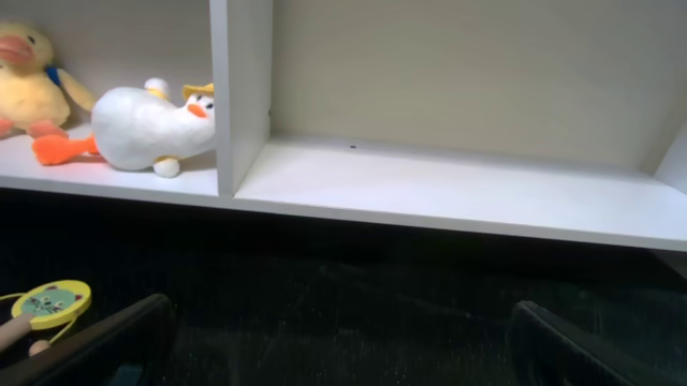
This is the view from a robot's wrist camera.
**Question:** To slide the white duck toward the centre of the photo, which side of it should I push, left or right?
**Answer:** left

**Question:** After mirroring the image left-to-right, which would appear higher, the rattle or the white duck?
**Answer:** the white duck

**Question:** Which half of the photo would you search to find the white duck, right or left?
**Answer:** left

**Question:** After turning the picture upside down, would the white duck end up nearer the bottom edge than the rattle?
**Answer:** yes

